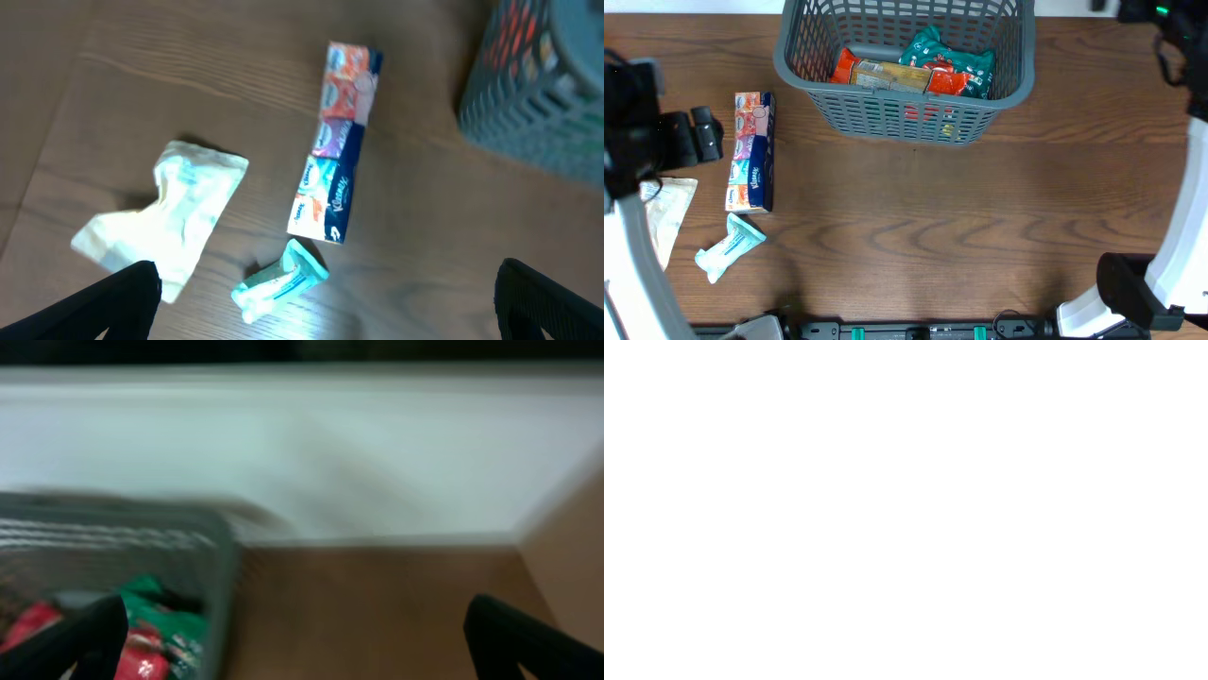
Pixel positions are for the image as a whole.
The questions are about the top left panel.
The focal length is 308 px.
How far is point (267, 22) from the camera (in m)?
0.492
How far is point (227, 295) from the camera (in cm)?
44.2
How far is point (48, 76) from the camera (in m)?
0.507
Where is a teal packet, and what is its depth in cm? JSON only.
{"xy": [281, 282], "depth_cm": 38.9}
